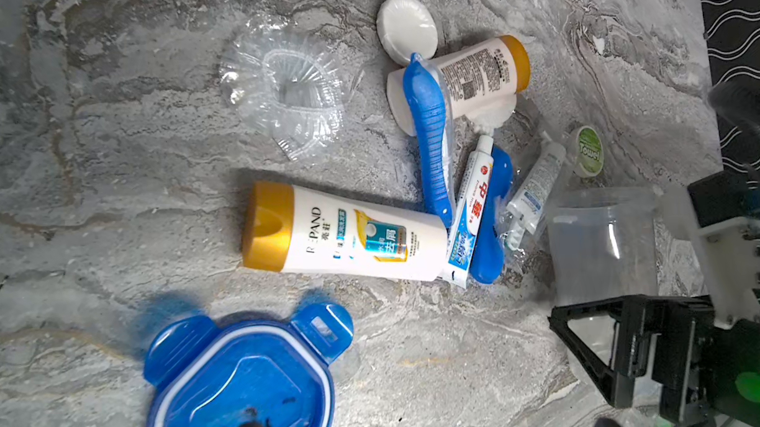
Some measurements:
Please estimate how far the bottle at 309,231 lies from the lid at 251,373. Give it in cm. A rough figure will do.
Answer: 7 cm
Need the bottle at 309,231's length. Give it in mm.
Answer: 118 mm
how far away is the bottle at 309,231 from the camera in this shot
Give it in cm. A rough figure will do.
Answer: 21 cm
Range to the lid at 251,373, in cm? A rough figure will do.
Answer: 21 cm
